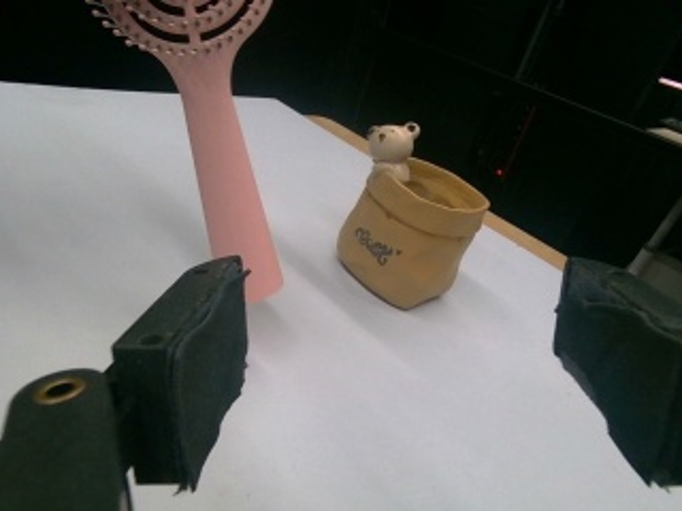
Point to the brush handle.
(222, 179)
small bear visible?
Yes.
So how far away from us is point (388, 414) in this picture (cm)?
22
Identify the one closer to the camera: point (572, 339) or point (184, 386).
point (184, 386)
